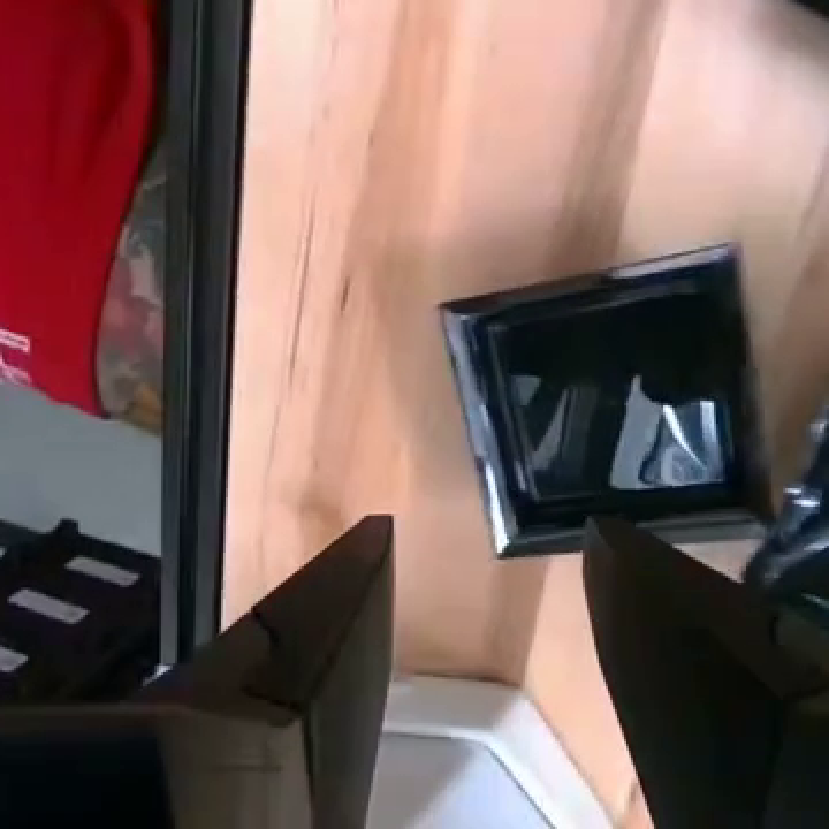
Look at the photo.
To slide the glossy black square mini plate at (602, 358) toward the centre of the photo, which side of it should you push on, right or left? right
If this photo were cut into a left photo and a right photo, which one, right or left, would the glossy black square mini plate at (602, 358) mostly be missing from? left
